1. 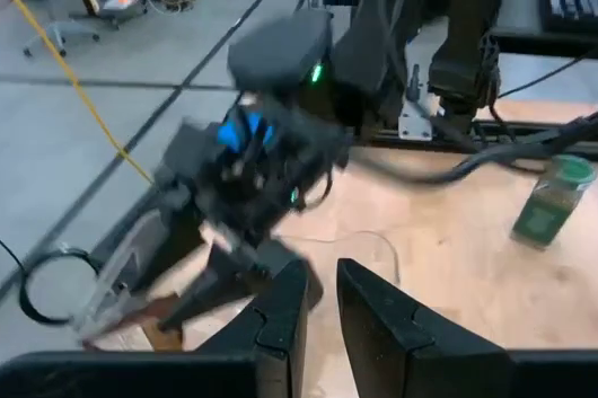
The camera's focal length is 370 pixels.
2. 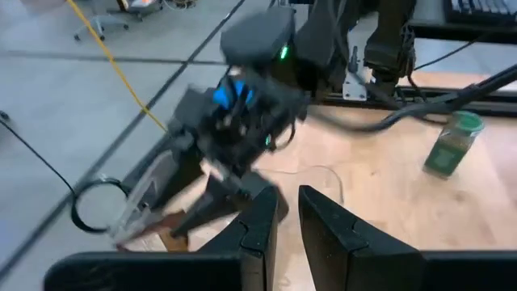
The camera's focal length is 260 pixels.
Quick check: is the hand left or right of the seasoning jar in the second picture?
left
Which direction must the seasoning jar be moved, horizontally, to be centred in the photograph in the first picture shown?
left
